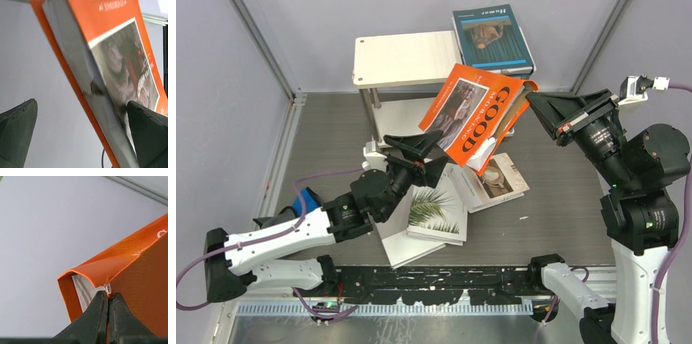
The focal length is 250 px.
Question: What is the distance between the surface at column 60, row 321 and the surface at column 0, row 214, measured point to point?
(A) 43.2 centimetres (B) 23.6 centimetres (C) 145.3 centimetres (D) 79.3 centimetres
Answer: A

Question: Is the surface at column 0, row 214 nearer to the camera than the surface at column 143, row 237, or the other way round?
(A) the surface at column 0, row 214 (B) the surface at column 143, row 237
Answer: B

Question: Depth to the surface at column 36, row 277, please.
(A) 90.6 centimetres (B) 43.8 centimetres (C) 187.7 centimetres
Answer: A

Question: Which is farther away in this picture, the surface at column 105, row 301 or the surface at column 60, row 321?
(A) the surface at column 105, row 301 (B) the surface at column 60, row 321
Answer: B

